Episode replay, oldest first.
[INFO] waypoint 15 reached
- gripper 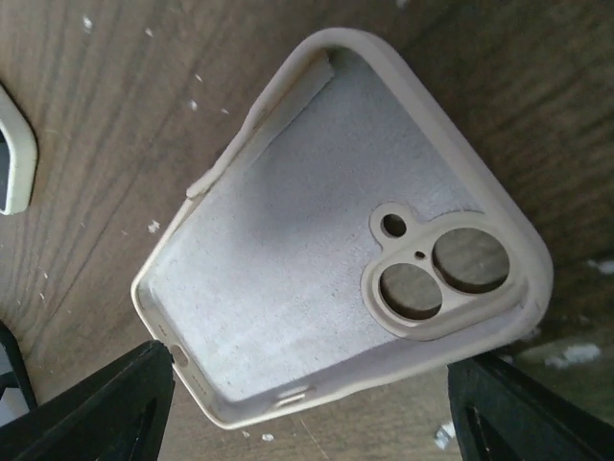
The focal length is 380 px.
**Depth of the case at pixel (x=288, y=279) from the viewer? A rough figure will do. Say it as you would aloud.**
twelve centimetres

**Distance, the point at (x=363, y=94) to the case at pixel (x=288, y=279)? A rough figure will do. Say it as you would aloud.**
six centimetres

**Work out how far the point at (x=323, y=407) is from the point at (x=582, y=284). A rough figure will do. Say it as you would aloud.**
nine centimetres

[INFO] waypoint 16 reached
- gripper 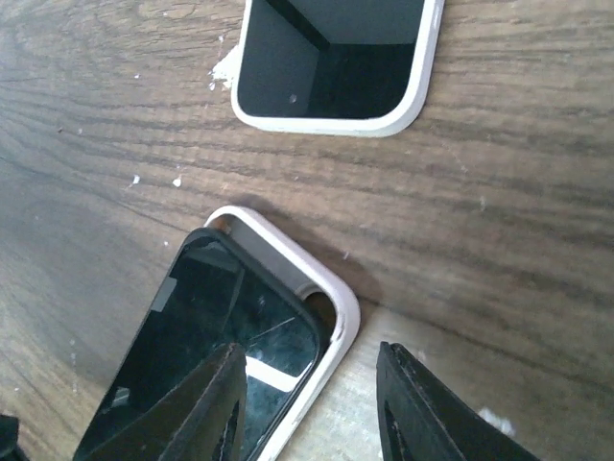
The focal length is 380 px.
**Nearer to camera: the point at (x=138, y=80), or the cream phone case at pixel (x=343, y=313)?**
the cream phone case at pixel (x=343, y=313)

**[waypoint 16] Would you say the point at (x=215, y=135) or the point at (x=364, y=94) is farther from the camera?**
the point at (x=215, y=135)

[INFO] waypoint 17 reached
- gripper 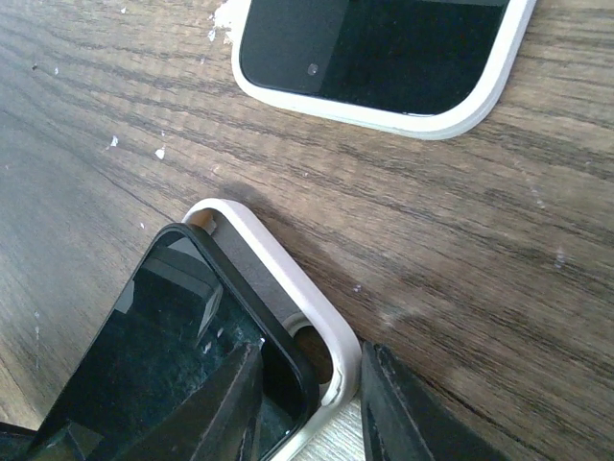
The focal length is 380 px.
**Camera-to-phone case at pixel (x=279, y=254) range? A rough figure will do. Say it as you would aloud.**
eleven centimetres

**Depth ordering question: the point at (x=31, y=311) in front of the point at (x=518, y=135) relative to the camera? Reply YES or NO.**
NO

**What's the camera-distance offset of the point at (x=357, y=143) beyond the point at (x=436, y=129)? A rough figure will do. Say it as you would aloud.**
two centimetres

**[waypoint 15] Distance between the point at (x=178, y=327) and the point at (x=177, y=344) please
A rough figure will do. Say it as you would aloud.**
one centimetre

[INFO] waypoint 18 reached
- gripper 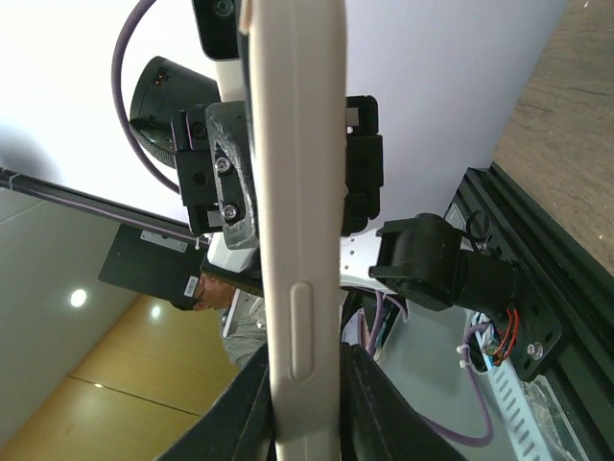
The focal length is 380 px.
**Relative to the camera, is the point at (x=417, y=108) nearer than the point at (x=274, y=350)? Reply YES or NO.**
NO

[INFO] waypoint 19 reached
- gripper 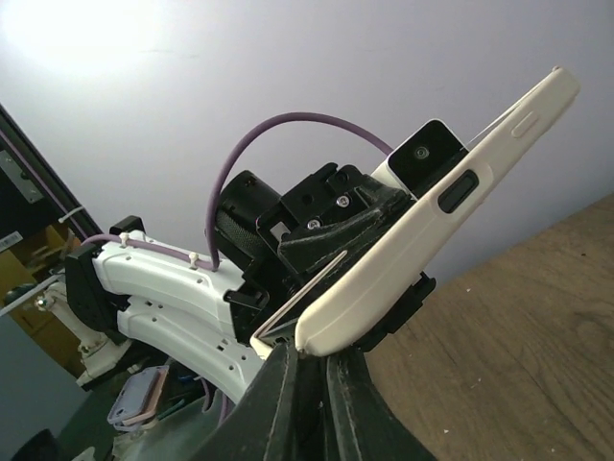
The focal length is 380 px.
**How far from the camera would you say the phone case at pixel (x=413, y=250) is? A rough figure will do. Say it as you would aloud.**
nine centimetres

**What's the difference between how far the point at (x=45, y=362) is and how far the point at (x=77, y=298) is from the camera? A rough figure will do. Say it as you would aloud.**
two hundred seventy-six centimetres

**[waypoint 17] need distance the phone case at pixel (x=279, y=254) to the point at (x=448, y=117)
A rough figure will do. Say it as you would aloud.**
six centimetres

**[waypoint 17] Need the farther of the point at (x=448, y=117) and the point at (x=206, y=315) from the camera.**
the point at (x=206, y=315)

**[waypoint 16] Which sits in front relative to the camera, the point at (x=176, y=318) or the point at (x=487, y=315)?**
the point at (x=487, y=315)

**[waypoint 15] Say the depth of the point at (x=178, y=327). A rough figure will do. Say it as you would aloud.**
seventeen centimetres

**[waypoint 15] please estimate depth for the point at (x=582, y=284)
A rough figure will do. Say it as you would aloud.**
seven centimetres

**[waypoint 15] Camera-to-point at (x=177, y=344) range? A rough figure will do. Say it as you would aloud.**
eighteen centimetres

